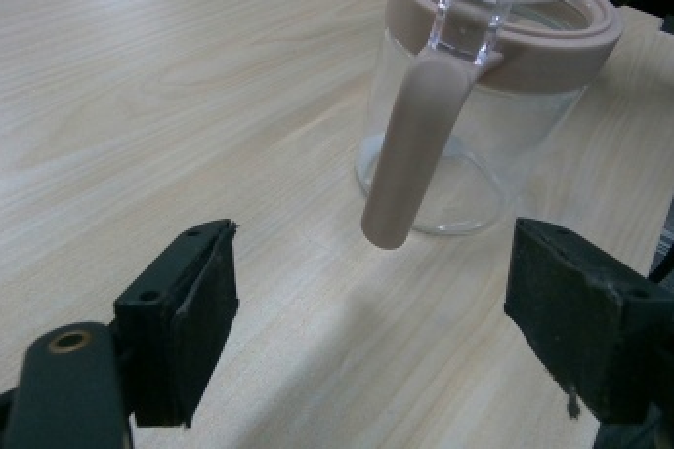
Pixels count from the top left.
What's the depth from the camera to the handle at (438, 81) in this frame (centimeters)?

Estimated at 11.3 cm.

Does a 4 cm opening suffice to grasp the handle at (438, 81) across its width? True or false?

True.

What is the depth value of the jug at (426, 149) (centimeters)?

Roughly 12.2 cm from the viewpoint.

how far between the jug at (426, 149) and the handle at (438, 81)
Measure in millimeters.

19 mm or so.

